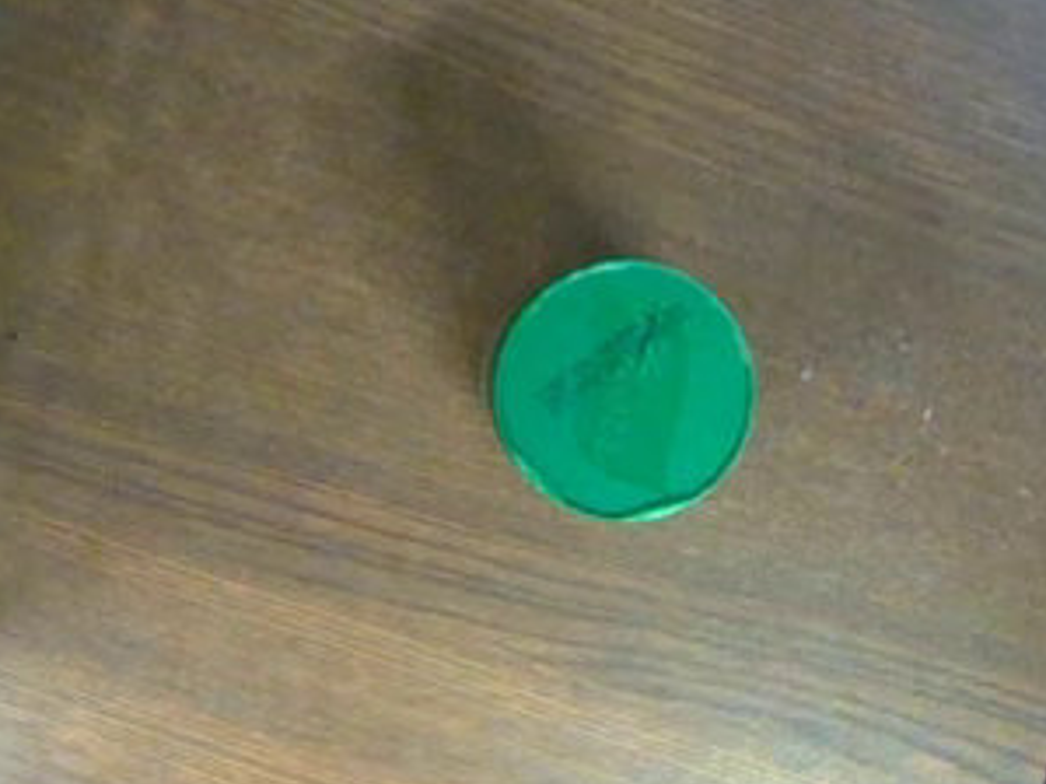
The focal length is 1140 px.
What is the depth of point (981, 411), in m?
0.373
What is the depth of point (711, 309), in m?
0.286
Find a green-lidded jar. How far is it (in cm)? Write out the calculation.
Location: (620, 362)
Edges: (534, 482), (714, 301)
Apparent size = √((714 - 534)² + (482 - 301)²) = 255 px
Physical size ≈ 6.4 cm
Depth = focal length × physical size / apparent size = 1140 × 6.4 / 255 = 28.6 cm
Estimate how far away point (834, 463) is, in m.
0.371
